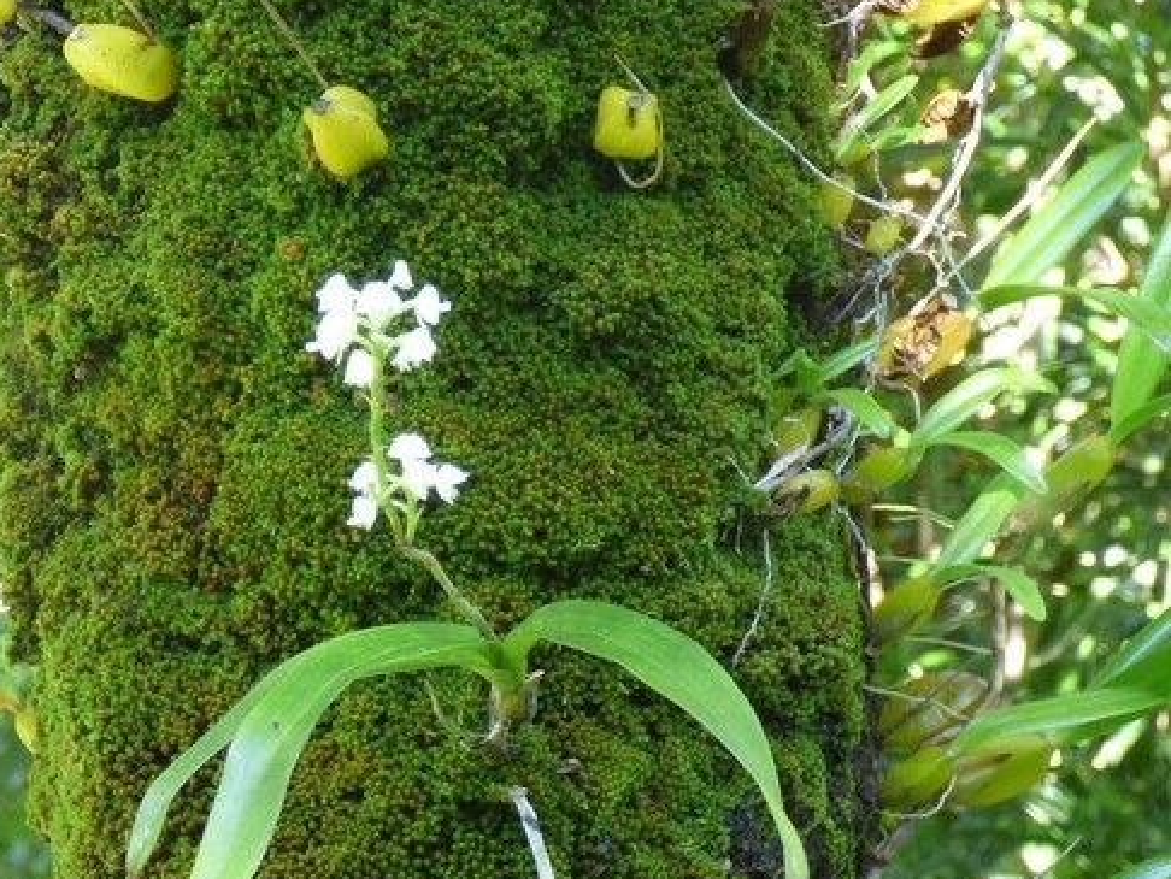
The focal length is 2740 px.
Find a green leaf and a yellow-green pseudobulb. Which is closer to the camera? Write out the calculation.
Green leaf: pixel (287, 740), depth ≈ 66.6 cm
Yellow-green pseudobulb: pixel (121, 61), depth ≈ 80.1 cm
Depths: 66.6 < 80.1
Closer to the camera: green leaf
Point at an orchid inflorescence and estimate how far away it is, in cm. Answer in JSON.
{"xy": [367, 364], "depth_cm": 71.9}
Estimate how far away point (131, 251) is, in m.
0.813
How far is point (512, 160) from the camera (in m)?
0.793
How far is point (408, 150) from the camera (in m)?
0.784
